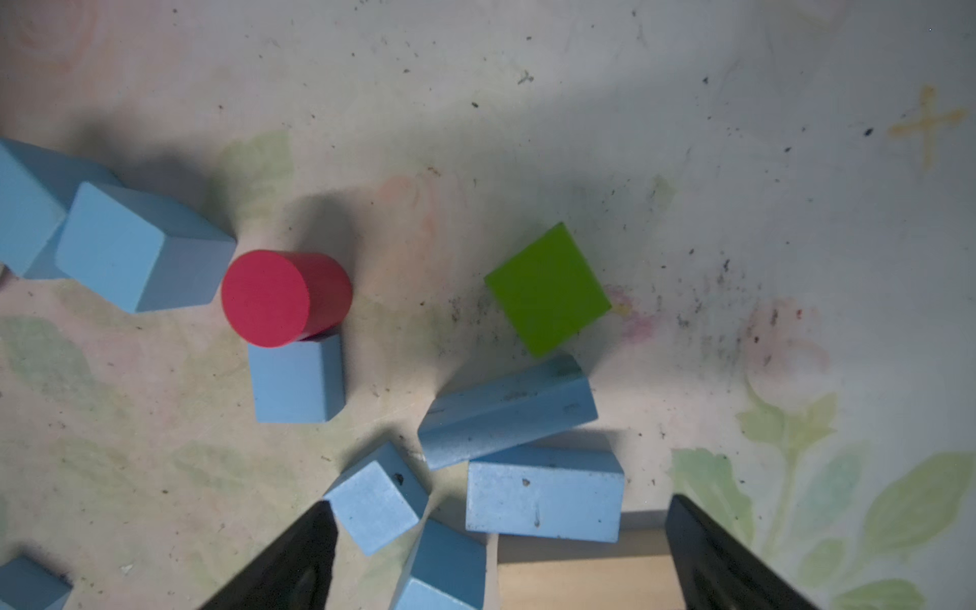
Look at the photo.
Prompt: Tell me how far into the scene the blue brick at x=377, y=496 sits, measured from the camera. [centimetres] Digits only.
Response: 13.5

Prompt: Guess the length of the matte light sky-blue block at x=537, y=492. [centimetres] Digits only.
Response: 6.0

Prompt: The green block at x=547, y=288 — depth, in centimetres? Digits only.
Response: 10.7

